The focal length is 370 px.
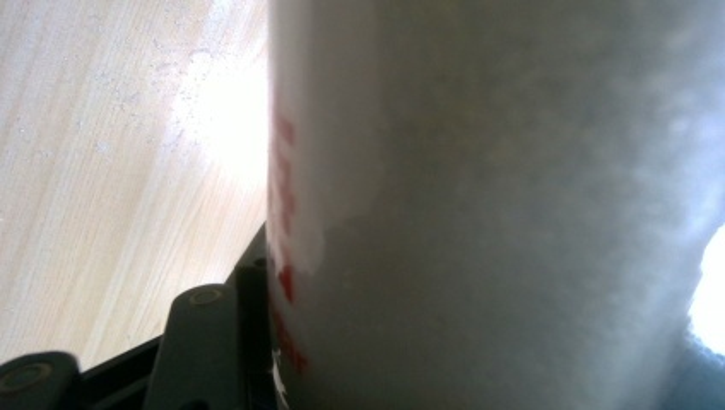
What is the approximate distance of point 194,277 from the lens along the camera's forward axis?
0.299 meters

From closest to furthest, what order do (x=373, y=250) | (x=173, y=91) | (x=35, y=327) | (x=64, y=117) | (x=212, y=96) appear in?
1. (x=373, y=250)
2. (x=64, y=117)
3. (x=35, y=327)
4. (x=173, y=91)
5. (x=212, y=96)

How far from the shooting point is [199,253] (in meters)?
0.295

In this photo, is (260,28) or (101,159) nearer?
(101,159)

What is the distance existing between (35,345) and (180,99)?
0.479 feet

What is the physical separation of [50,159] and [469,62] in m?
0.183

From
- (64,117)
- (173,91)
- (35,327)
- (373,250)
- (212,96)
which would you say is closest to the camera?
(373,250)

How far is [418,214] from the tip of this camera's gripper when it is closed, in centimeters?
6.0

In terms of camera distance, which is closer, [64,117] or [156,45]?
[64,117]

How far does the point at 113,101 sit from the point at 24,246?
2.93 inches

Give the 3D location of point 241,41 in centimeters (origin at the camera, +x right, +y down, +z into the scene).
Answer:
(-8.3, -11.2, 25.5)

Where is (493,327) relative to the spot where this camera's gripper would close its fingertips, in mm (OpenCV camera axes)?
(11, 12, -57)

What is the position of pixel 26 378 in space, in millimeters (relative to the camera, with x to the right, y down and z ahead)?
(-55, 29, 61)

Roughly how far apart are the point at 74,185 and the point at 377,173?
0.590 ft

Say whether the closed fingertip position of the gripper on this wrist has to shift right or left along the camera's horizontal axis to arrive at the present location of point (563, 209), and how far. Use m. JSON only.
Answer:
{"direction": "right", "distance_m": 0.018}

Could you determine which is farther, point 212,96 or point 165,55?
point 212,96

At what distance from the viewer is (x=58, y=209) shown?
16.8 centimetres

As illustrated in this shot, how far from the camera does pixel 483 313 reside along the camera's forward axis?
0.055 m

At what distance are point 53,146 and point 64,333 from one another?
10.4 cm

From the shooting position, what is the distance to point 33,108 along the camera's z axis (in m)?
0.144

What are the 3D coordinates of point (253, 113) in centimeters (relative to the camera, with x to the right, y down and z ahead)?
(-8.8, -7.5, 30.4)

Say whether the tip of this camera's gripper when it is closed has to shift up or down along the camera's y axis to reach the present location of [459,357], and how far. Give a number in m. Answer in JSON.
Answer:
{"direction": "down", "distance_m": 0.017}

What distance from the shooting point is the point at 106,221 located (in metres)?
0.196

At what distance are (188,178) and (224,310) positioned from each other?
0.644 ft

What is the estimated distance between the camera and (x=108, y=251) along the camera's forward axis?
0.204 metres

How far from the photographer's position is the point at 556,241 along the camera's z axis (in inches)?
1.97

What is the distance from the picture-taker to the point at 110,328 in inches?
8.93
